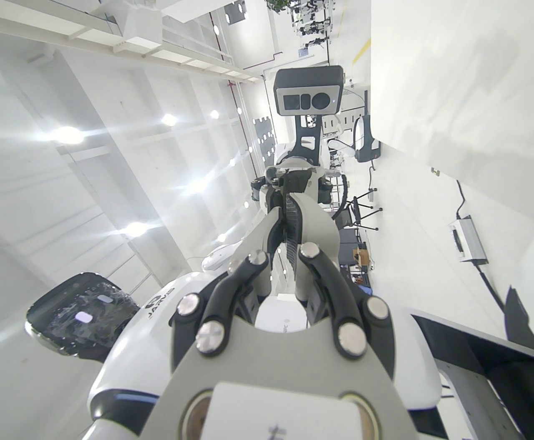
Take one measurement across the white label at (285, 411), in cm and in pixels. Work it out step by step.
True size ≈ 3.6 cm
Edges: (208, 411), (358, 411)
Size in pixels = 358 − 208 = 150 px
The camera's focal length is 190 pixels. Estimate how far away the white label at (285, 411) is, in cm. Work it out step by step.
Distance from the camera = focal length × true size ÷ size in pixels = 190 × 3.6 ÷ 150 = 4.6 cm
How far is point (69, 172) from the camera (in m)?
3.593
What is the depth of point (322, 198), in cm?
19.5
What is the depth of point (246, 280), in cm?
7.6
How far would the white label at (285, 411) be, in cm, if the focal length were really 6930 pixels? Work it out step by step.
Distance from the camera = focal length × true size ÷ size in pixels = 6930 × 3.6 ÷ 150 = 166.3 cm
